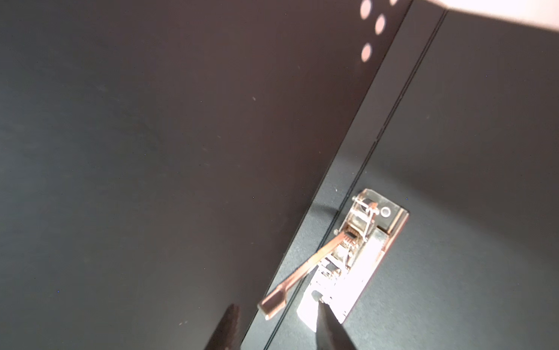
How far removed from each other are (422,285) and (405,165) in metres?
0.07

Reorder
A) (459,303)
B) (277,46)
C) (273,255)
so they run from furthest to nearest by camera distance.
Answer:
(273,255), (459,303), (277,46)

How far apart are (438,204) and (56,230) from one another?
0.578 ft

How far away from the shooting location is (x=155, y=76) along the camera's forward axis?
89 millimetres

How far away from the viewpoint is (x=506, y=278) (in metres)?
0.13

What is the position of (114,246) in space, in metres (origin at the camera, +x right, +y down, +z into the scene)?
(-0.070, 0.028, 0.107)

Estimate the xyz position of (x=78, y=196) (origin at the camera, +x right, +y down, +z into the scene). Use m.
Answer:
(-0.073, 0.007, 0.090)

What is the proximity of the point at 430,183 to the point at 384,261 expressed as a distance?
0.05 meters

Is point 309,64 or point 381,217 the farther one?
point 381,217

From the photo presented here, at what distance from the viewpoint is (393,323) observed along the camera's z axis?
152mm

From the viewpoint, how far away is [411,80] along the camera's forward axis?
0.15 meters

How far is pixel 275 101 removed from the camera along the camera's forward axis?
0.13m

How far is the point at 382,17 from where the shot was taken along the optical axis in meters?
0.15

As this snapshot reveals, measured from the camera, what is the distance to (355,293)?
0.533 feet

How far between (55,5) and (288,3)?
8.3 cm

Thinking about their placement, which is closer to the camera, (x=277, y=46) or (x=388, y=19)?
(x=277, y=46)

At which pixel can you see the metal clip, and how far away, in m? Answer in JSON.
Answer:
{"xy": [360, 258], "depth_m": 0.160}

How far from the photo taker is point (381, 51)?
0.16 m
